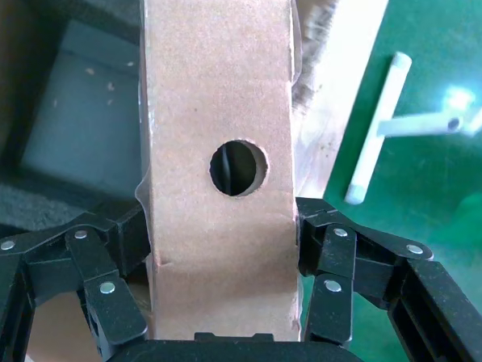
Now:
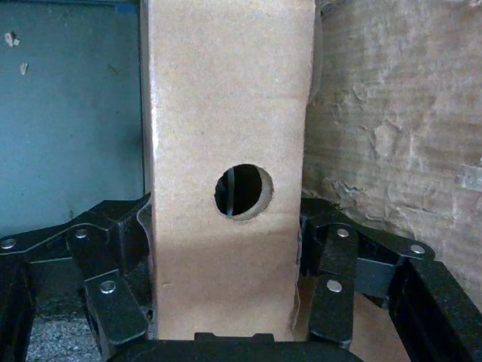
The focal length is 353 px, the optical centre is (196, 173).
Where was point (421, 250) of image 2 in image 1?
on the gripper
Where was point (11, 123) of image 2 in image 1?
[90, 119]
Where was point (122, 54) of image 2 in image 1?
hidden
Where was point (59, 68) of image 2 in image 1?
[125, 102]
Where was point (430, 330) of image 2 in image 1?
on the gripper
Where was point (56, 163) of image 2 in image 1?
[102, 147]
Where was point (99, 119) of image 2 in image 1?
[134, 134]
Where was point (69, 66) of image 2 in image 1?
[130, 103]
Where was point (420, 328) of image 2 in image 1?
on the gripper
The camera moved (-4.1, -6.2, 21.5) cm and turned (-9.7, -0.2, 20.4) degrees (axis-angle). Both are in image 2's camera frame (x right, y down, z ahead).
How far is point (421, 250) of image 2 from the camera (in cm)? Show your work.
Same point in image 1: it moves with the camera, so can't triangulate
Estimated depth ≈ 10.7 cm
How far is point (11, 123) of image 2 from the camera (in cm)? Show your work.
Same point in image 1: (90, 119)
Lens distortion: small
Corrected for the turn = (90, 119) rotated by (9.7, 0.2, -20.4) degrees = (65, 99)
Parallax in x = 65 - 11 = 54 px
Pixels from centre = 65 - 196 = -131 px
Depth = (focal length * move right - pixels from centre * move ahead) / parallax = (353 * (-4.1) - (-131) * 21.5) / 54 = (-1447.3 - (-2816.5)) / 54 = 1369.2 / 54 = 25.4 cm
